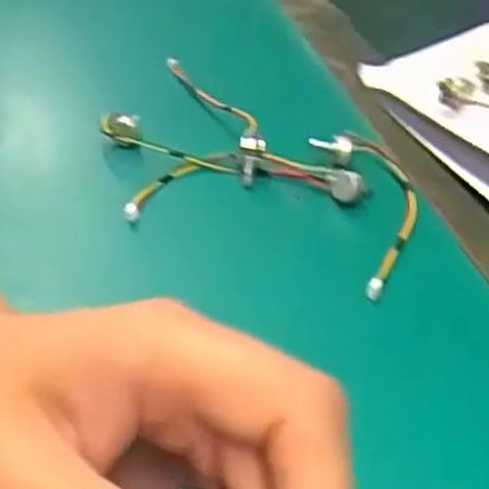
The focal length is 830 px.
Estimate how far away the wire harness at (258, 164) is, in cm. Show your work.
Edge pixels: (101, 119), (405, 245)
Real span ≈ 18.4 cm
Apparent span = √((405 - 101)² + (245 - 119)²) = 329 px
Distance = focal length · real span / apparent span = 830 · 18.4 / 329 = 46.4 cm
